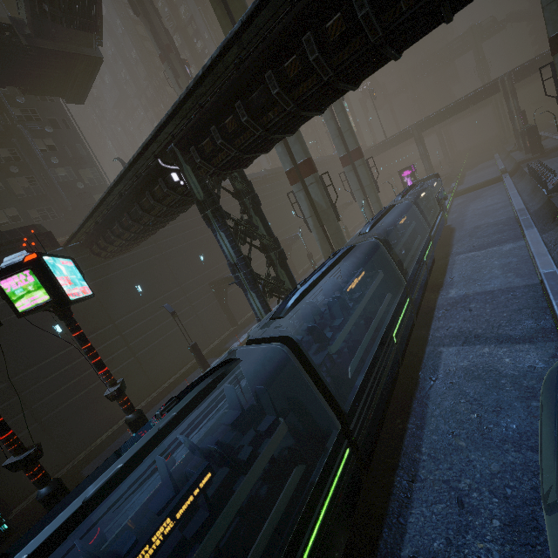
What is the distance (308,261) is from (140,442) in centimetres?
3594

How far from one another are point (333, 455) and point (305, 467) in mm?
729

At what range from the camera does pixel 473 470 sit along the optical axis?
7816mm

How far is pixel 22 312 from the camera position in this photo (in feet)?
22.6

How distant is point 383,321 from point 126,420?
33.0ft

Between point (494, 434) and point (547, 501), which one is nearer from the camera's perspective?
point (547, 501)

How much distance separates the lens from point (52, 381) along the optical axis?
16.7 meters

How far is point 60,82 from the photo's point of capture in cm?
2447

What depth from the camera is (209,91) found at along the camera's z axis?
911 cm

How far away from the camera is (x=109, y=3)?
185ft

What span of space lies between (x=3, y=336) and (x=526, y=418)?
2416 centimetres

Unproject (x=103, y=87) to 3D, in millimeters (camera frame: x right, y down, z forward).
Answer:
(-43606, -47501, 69250)

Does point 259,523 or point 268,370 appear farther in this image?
point 268,370

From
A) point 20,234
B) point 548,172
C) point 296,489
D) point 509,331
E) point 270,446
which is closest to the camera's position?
point 270,446

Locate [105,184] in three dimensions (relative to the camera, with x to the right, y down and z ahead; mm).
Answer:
(-20184, -10977, 32375)

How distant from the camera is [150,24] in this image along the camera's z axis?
32219mm

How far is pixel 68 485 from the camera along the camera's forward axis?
14.4 m

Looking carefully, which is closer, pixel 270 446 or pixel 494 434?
pixel 270 446

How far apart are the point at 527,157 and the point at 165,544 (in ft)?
181

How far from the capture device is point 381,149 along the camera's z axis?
56031 mm

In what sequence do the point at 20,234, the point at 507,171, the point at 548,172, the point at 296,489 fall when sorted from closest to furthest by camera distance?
the point at 296,489 < the point at 20,234 < the point at 548,172 < the point at 507,171

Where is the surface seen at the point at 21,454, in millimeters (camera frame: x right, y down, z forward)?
(-6396, 4361, 6926)

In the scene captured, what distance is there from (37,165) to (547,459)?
39463mm
